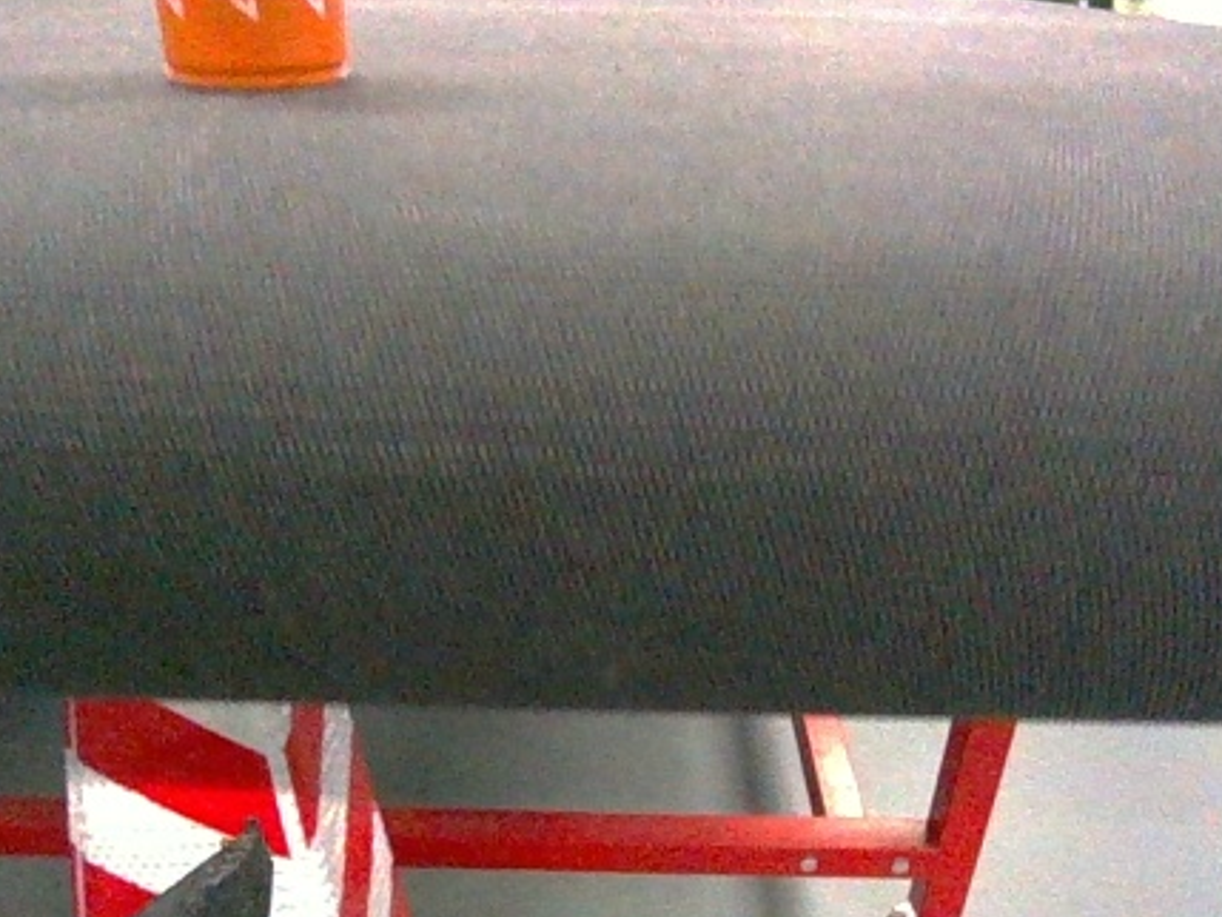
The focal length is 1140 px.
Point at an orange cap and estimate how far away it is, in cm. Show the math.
Location: (249, 4)
Edges: (155, 4), (343, 4)
Size in pixels = 343 - 155 = 188 px
Actual size ≈ 4.6 cm
Depth = focal length × actual size / size in pixels = 1140 × 4.6 / 188 = 27.9 cm
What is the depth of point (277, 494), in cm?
15.9
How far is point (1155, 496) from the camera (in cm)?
16.0
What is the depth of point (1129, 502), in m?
0.16
